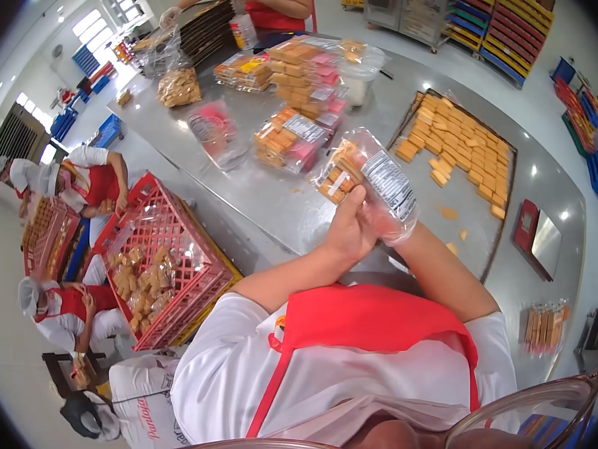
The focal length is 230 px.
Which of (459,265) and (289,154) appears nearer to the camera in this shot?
(459,265)

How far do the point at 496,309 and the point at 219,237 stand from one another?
158.4 centimetres

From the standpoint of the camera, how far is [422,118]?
1.442 feet

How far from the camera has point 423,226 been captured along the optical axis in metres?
0.274

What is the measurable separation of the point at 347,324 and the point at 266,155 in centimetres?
38.7

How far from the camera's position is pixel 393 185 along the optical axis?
24.7 centimetres

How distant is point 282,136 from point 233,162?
0.561 feet

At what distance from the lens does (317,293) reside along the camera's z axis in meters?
0.310

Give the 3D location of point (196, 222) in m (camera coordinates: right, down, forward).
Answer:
(-0.645, -0.015, 1.340)

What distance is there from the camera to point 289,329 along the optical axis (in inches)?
9.31

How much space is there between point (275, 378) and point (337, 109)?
0.485 meters

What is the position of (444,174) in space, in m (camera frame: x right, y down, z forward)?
(0.310, -0.108, 0.408)

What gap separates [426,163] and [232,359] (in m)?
0.485

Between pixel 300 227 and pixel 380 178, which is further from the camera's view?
pixel 300 227

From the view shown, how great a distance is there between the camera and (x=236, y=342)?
214mm

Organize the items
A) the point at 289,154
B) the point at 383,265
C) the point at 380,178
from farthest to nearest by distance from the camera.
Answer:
the point at 289,154 → the point at 383,265 → the point at 380,178

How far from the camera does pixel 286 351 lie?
20.7 centimetres

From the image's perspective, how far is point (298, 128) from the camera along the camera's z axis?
438 millimetres

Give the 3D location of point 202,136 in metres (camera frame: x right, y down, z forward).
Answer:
(-0.222, -0.200, 0.464)

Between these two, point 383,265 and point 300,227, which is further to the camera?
point 300,227

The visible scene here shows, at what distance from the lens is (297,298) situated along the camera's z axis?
0.294m

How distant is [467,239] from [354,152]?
1.000 feet

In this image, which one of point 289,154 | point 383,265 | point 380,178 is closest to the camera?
point 380,178
